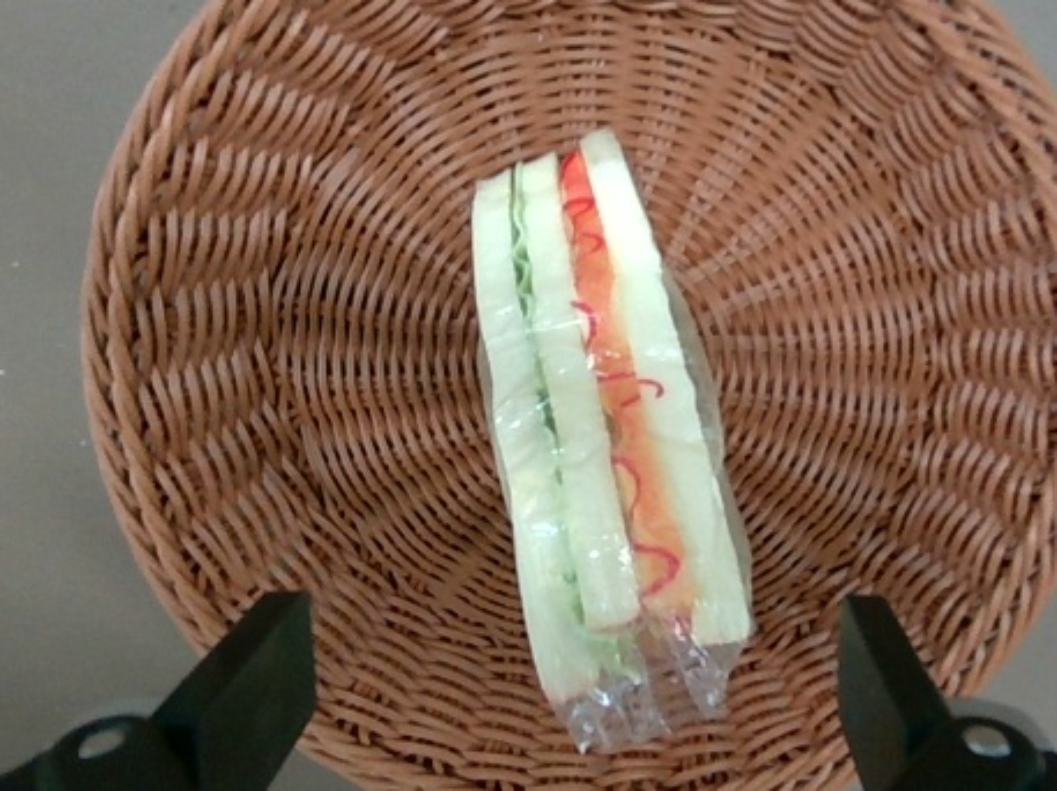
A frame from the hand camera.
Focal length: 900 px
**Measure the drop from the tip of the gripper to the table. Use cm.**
15.0 cm

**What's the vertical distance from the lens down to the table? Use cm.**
30.3 cm

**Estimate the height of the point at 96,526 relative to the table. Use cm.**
0.0 cm

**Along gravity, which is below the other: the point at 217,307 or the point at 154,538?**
the point at 217,307

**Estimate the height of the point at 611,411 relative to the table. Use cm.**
9.6 cm

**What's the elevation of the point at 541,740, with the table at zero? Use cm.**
3.6 cm

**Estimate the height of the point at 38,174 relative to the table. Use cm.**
0.0 cm

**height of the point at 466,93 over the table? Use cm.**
1.5 cm

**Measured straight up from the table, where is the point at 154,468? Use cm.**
5.0 cm

